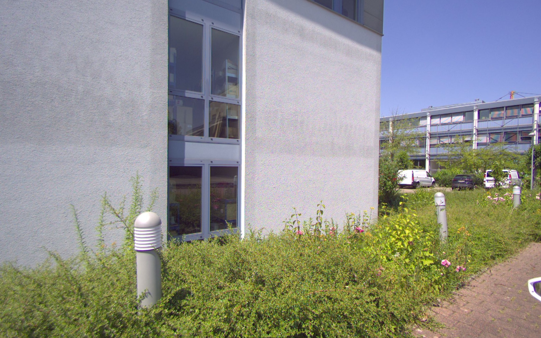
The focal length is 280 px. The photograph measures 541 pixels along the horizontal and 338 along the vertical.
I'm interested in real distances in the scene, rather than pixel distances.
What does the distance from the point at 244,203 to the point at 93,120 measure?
3.68 m

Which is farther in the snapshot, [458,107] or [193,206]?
[458,107]

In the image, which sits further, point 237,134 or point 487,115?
point 487,115

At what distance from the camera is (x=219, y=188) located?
7.28 metres

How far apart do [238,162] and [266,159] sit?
0.77 meters

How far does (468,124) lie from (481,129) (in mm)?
1698

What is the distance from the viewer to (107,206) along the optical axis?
17.7 feet

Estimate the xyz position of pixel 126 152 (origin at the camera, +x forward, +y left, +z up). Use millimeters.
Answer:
(5516, 2912, 361)

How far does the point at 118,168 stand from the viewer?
5.44 metres

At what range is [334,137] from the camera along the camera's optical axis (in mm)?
8948

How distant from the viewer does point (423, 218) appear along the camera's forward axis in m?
5.88

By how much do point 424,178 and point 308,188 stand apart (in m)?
25.8

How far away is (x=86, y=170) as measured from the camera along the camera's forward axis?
515 cm

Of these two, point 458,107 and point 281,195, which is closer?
point 281,195

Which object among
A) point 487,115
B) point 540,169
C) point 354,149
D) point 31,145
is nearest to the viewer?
point 31,145

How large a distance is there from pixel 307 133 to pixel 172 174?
7.79 meters

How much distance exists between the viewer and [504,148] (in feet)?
114

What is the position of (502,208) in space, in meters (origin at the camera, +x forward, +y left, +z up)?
(7.51, -6.23, -0.97)

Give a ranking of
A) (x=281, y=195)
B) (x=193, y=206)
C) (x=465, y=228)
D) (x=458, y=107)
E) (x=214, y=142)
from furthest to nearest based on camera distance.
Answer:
(x=458, y=107) > (x=193, y=206) > (x=281, y=195) > (x=214, y=142) > (x=465, y=228)

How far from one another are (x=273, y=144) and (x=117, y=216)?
4078 mm

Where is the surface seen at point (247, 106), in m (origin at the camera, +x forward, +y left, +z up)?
(7.12, 0.65, 1.58)

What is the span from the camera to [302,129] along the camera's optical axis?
8.17 metres

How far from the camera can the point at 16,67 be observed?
4552 millimetres
